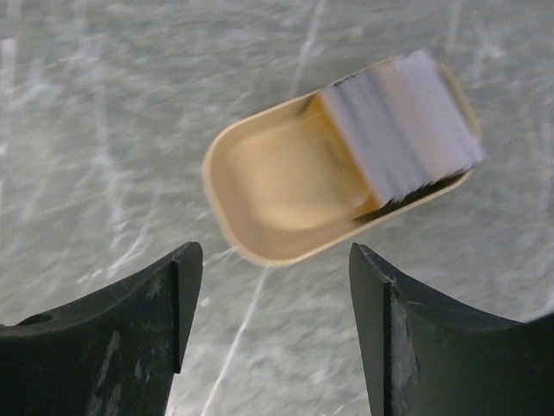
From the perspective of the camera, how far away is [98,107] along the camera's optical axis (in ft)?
0.971

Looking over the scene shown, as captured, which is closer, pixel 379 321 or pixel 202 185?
pixel 379 321

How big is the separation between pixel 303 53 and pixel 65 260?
0.246 m

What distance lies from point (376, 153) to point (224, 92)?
0.440 feet

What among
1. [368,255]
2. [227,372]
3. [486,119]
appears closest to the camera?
[368,255]

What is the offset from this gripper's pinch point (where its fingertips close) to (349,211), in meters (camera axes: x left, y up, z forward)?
(-0.057, 0.016, 0.139)

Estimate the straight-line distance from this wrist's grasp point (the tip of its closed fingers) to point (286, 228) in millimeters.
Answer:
139

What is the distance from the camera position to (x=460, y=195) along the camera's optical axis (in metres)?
0.301

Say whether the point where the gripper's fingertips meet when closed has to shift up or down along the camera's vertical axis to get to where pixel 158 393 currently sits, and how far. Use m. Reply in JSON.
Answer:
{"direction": "down", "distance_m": 0.033}

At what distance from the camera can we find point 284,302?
0.289 m

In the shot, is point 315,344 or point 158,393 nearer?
point 158,393

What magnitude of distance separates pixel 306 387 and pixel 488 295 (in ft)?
0.531

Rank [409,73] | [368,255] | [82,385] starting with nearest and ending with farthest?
[82,385] → [368,255] → [409,73]

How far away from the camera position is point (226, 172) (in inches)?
11.34

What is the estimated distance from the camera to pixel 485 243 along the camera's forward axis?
11.75 inches

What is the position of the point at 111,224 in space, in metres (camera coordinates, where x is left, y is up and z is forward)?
(0.126, -0.012, 0.290)

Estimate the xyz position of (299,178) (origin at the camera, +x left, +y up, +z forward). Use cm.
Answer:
(-1.8, 2.3, 29.3)

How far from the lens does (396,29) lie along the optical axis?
31.0 centimetres

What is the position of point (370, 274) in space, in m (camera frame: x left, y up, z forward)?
(-0.027, -0.019, 0.108)

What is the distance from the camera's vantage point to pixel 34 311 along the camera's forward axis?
0.928 feet

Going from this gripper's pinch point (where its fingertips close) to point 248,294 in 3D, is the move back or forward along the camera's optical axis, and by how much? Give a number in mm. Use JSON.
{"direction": "forward", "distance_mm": 140}

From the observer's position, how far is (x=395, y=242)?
0.970ft

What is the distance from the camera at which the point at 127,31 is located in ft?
0.988

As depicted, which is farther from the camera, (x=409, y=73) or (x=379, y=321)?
(x=409, y=73)

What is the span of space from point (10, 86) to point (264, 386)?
303 mm

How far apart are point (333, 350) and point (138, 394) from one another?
0.221m

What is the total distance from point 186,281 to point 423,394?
0.088 metres
